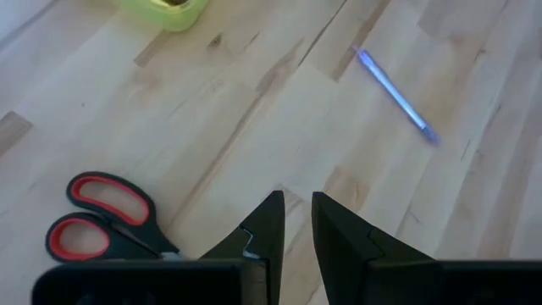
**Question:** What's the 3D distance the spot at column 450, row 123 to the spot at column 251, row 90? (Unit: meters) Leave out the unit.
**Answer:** 0.231

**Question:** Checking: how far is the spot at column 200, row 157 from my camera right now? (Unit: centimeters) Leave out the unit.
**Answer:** 25.1

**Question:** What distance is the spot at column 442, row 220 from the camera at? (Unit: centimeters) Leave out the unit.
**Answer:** 28.5

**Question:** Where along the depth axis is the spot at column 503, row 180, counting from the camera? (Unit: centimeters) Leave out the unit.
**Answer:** 31.1

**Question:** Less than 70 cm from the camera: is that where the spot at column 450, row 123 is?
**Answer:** Yes

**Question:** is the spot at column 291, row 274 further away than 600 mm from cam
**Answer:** No

